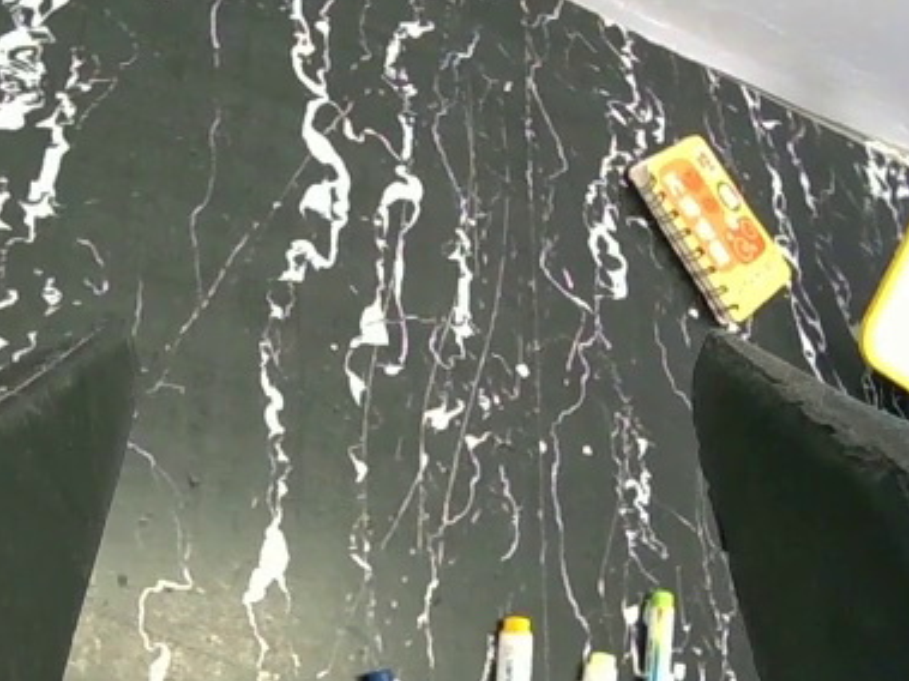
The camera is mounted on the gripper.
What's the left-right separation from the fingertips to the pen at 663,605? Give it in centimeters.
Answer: right by 11.0
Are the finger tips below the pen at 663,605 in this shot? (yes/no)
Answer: no
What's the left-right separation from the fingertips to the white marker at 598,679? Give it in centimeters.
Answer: right by 7.5
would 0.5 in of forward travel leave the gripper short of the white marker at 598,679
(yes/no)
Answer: yes
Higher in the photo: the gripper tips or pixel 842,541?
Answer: the gripper tips
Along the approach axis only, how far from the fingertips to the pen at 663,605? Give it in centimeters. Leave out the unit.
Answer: 6.0
